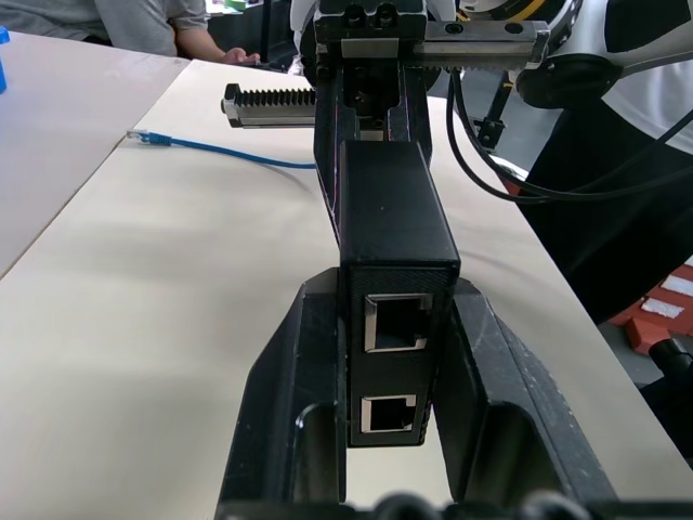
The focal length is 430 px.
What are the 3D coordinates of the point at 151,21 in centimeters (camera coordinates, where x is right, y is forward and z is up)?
(-49.3, 107.0, 61.3)

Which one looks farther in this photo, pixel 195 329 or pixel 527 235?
pixel 527 235

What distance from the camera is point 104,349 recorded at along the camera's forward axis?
22.5 cm

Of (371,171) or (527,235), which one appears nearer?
(371,171)

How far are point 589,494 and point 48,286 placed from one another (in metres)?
0.289

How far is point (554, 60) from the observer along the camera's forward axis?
0.916 ft

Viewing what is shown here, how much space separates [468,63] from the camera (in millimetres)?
128

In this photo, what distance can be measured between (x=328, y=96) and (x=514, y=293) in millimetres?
249

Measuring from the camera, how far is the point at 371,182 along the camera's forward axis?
0.081 meters

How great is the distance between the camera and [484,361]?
64mm

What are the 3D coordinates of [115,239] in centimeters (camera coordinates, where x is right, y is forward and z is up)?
(-16.0, 29.5, 1.6)

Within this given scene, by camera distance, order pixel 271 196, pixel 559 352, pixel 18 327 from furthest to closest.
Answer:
1. pixel 271 196
2. pixel 559 352
3. pixel 18 327

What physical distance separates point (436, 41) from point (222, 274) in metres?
0.205

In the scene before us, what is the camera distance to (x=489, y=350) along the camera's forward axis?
0.217ft

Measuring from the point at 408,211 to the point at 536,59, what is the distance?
0.352 ft

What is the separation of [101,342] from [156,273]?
0.196 feet

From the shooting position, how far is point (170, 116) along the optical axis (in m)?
0.462

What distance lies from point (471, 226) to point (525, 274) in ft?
0.220

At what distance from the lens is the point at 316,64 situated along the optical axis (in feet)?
0.428

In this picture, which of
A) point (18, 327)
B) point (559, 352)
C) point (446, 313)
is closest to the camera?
point (446, 313)

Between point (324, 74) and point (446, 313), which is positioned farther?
point (324, 74)

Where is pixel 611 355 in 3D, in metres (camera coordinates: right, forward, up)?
(0.178, 0.283, -0.063)

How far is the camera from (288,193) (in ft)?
1.225
